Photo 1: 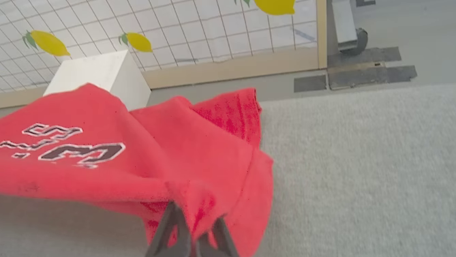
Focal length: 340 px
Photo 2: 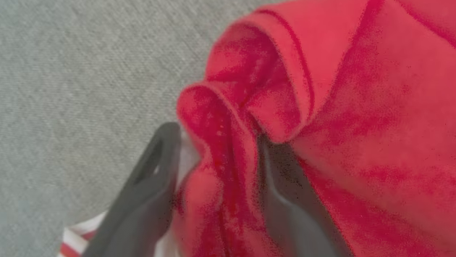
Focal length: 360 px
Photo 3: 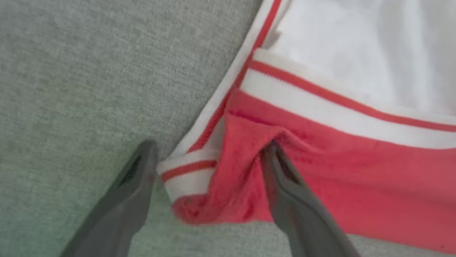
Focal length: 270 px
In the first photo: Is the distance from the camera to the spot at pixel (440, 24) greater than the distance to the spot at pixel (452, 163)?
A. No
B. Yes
B. Yes
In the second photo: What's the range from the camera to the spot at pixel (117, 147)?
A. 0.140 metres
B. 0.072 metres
A. 0.140 metres
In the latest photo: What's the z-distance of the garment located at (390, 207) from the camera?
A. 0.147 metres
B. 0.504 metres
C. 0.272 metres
A. 0.147 metres
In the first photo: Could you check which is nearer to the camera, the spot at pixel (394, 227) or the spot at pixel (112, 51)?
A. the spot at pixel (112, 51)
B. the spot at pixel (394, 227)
B. the spot at pixel (394, 227)
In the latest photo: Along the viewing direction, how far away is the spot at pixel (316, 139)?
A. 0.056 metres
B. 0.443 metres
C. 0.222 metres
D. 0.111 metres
D. 0.111 metres
